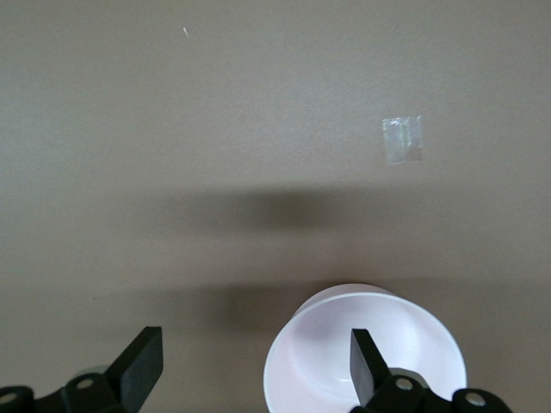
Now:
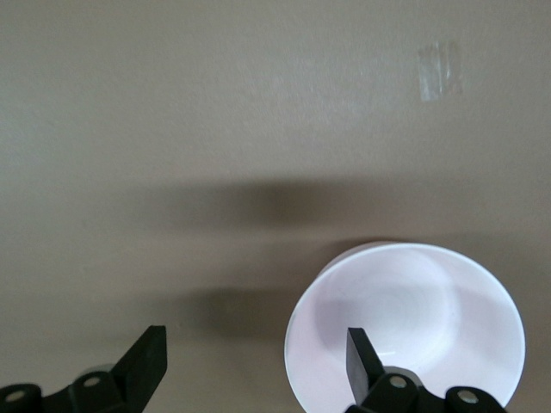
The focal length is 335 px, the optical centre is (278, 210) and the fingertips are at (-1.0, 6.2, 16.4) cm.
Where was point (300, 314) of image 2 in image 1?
[283, 336]
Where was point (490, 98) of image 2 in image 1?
[444, 165]
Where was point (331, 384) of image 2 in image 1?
[299, 399]
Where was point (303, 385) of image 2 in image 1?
[276, 397]
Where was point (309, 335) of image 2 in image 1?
[288, 356]
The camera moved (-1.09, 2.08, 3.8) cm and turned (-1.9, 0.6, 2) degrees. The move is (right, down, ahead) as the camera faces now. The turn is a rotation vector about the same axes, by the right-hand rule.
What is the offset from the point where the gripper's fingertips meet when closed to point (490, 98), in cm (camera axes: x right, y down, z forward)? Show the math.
In image 1: (444, 165)
Lens distortion: small
Corrected for the turn = (444, 165) rotated by (1.9, -0.6, -2) degrees = (439, 148)
Disparity in x = 439 − 490 = -51 px
Pixels from centre = 439 − 278 = 161 px
Depth = (focal length × move right − pixels from centre × move ahead) ÷ disparity = (335 × (-1.09) − 161 × 3.8) ÷ (-51) = (-365.15 − 611.8) ÷ (-51) = -976.95 ÷ (-51) = 19.2 cm
Right of the camera ≈ 12.3 cm
Down from the camera ≈ -6.5 cm
Offset = (right, down, depth) − fingertips = (12.3, -6.5, 19.2) − (-1.0, 6.2, 16.4) = (13.3, -12.7, 2.8) cm
Is that point where the fingertips would close? no
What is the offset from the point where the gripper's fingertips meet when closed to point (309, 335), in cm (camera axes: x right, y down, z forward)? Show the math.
In image 1: (288, 356)
Lens distortion: small
Corrected for the turn = (288, 356) rotated by (1.9, -0.6, -2) degrees = (289, 343)
Disparity in x = 289 − 309 = -20 px
Pixels from centre = 289 − 278 = 11 px
Depth = (focal length × move right − pixels from centre × move ahead) ÷ disparity = (335 × (-1.09) − 11 × 3.8) ÷ (-20) = (-365.15 − 41.8) ÷ (-20) = -406.95 ÷ (-20) = 20.3 cm
Right of the camera = (x − centre x) × depth ÷ focal length = (309 − 278) × 20.3 ÷ 335 = 1.9 cm
Down from the camera = (y − centre y) × depth ÷ focal length = (335 − 210) × 20.3 ÷ 335 = 7.6 cm
Offset = (right, down, depth) − fingertips = (1.9, 7.6, 20.3) − (-1.0, 6.2, 16.4) = (2.9, 1.4, 3.9) cm
Is that point where the fingertips would close? no
